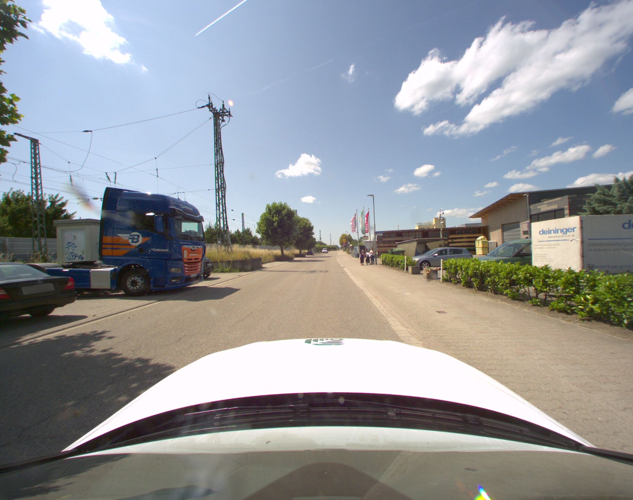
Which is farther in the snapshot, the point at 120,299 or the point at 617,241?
the point at 120,299

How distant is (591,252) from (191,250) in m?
12.3

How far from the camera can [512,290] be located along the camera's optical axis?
6438 mm

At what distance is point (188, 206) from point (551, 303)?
11.9 meters

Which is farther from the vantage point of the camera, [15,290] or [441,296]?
[441,296]

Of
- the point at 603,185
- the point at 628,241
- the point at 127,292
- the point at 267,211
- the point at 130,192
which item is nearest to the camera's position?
the point at 628,241

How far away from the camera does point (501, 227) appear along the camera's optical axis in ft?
144

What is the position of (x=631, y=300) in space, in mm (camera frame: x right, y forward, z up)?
(5187, 3958, -857)

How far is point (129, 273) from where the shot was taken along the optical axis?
8.42m

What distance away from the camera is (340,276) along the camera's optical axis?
1374cm

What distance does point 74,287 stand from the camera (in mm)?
5880

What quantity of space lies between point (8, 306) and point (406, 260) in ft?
49.8

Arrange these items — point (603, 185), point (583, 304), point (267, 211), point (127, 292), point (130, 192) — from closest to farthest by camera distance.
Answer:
point (583, 304) → point (130, 192) → point (127, 292) → point (603, 185) → point (267, 211)

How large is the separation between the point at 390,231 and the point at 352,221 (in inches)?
659

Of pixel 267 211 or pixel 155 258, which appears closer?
pixel 155 258

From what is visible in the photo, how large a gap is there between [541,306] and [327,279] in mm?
8293

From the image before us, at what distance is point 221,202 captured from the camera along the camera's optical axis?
67.1 ft

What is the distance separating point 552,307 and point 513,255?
4.22 metres

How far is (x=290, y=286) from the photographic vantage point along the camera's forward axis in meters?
10.5

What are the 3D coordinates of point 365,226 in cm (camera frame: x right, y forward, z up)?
(736, 3945, 370)

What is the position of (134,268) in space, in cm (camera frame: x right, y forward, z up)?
(-706, 897, -74)

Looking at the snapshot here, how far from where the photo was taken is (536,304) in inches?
223

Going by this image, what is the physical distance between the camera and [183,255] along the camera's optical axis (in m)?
8.91
